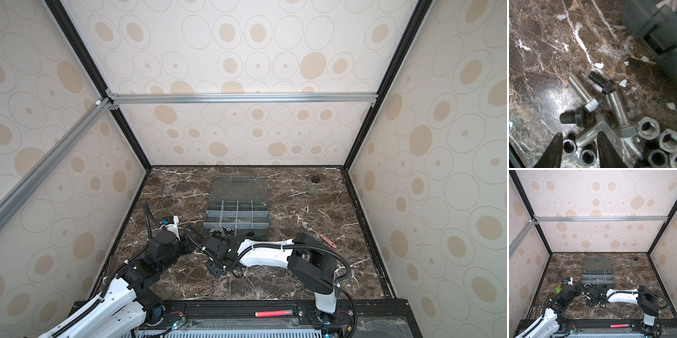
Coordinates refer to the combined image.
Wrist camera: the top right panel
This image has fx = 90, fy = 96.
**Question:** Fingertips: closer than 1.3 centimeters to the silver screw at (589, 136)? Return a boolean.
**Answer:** False

